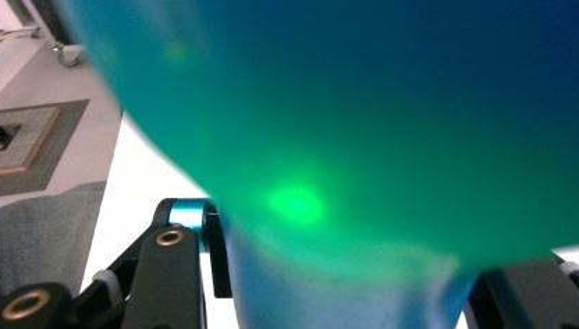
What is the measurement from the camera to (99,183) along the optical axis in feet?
1.307

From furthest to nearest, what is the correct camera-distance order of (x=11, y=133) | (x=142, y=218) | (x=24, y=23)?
(x=24, y=23) > (x=11, y=133) > (x=142, y=218)

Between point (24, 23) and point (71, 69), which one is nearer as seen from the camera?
point (71, 69)

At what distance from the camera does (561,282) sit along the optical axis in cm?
6.2

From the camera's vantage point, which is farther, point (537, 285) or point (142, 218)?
point (142, 218)

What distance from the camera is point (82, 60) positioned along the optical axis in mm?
1721

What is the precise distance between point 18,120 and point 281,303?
1.797 metres

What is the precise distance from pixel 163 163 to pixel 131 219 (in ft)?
0.216

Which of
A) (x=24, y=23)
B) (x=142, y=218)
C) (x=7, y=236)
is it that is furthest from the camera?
(x=24, y=23)

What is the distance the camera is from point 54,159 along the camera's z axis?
1.211m

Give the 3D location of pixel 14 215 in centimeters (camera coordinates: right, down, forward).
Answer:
(-31.1, 5.8, 33.8)

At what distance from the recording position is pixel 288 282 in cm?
6.4

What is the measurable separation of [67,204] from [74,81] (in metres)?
1.619

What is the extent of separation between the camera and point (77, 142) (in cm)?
127.6

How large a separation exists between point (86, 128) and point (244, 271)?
1.556 metres

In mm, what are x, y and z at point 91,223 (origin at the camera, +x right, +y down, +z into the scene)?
(-234, 70, 353)

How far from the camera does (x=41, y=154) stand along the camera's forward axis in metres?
1.234

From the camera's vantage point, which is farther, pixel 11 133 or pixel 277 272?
pixel 11 133

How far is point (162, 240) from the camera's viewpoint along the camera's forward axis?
74mm

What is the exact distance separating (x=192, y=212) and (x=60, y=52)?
2050mm

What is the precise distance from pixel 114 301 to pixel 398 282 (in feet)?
0.219

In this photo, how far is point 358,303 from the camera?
62 millimetres

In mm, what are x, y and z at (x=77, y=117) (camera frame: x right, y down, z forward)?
(-987, -217, 1391)
